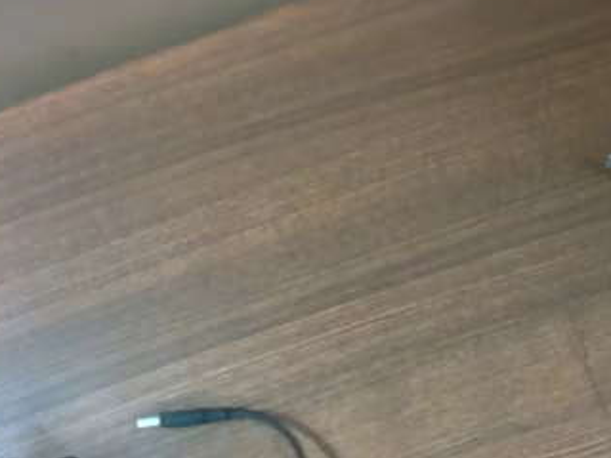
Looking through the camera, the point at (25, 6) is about 17.3 in away.
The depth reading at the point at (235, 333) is 14.4 in.
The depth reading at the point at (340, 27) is 17.6 in.
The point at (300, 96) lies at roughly 16.9 in from the camera.
